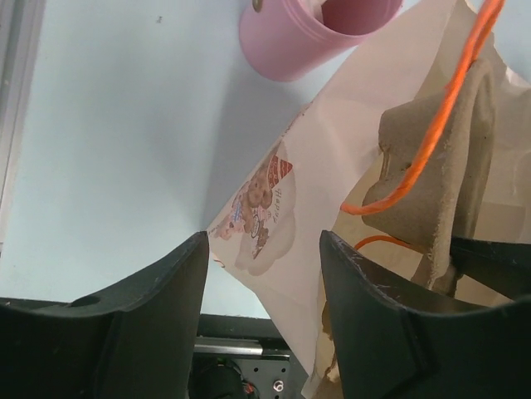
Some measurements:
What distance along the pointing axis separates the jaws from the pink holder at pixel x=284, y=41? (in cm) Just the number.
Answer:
21.4
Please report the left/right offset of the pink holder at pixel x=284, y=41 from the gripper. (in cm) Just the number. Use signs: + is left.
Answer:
-1.6
